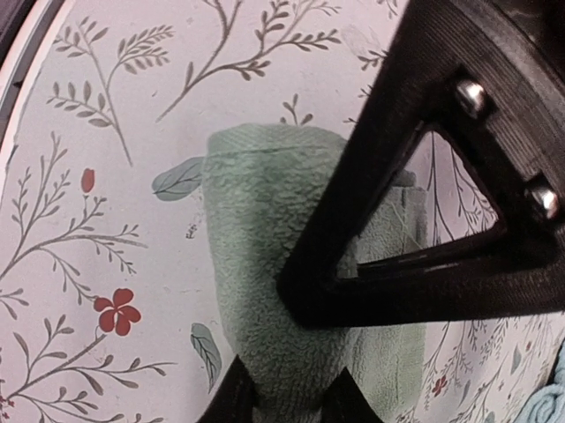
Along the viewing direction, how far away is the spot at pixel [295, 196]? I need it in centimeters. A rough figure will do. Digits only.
7
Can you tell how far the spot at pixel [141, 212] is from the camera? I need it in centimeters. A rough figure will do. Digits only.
10
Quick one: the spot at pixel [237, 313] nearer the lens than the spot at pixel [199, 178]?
yes
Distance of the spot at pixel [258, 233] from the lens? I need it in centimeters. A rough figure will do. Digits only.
8
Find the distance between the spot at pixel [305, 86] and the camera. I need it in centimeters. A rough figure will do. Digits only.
12
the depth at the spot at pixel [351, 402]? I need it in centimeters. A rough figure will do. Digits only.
6
